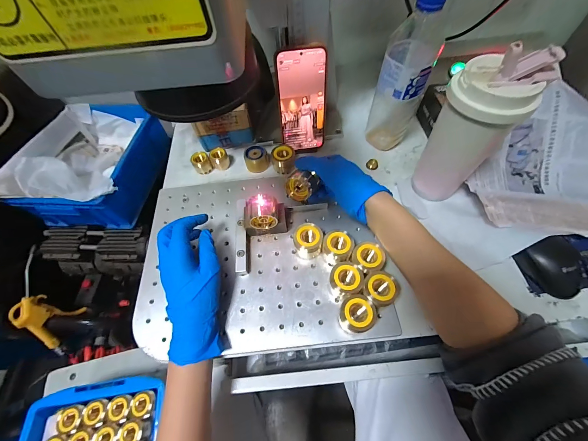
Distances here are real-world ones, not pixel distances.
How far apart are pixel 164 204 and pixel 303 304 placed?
0.282 meters

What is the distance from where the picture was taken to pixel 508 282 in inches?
13.45

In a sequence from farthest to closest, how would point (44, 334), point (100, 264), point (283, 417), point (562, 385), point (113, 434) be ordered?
point (283, 417) > point (100, 264) > point (44, 334) > point (113, 434) > point (562, 385)

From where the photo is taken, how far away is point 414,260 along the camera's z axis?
0.961 ft

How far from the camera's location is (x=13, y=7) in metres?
0.088

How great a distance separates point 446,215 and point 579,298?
17.9cm

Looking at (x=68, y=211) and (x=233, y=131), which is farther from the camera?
(x=68, y=211)

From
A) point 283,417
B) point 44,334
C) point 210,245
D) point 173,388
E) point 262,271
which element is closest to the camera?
point 173,388

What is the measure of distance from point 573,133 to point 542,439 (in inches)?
16.64

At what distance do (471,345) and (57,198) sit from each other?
786 millimetres

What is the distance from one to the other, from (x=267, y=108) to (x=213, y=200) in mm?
205

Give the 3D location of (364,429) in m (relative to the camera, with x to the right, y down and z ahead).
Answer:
(0.115, 0.341, 0.417)

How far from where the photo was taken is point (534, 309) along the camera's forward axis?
12.85 inches

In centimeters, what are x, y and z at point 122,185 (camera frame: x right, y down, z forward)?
(-41.2, -8.3, 60.8)

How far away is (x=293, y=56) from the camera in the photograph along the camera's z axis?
35.6cm

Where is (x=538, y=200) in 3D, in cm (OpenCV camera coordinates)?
(35.4, -2.9, 36.9)

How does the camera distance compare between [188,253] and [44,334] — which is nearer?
[188,253]

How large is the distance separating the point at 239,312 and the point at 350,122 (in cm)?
40.6

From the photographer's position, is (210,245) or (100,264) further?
(100,264)

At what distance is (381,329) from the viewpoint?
31.9cm

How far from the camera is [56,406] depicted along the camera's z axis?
1.510 feet

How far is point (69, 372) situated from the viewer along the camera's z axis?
22.99 inches

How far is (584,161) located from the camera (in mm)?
390
